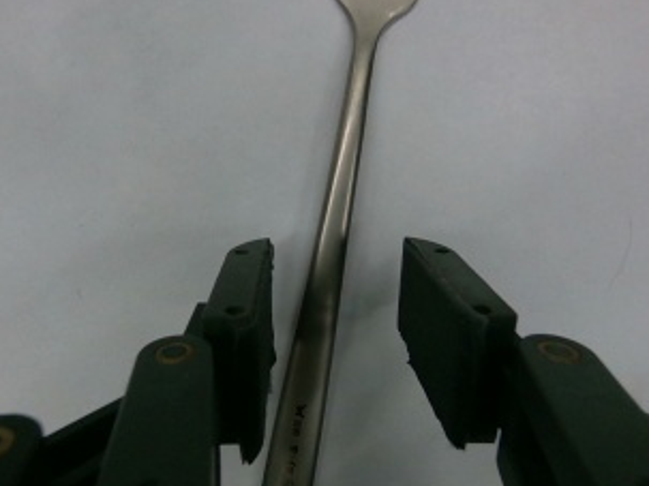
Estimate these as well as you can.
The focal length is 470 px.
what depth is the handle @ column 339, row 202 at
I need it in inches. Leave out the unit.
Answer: 4.6
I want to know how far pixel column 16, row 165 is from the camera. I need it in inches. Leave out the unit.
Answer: 4.3
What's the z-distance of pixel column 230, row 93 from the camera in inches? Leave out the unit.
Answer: 4.4
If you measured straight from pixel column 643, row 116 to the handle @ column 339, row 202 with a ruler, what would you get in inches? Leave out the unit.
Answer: 3.1
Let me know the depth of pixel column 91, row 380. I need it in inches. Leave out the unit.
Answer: 4.6
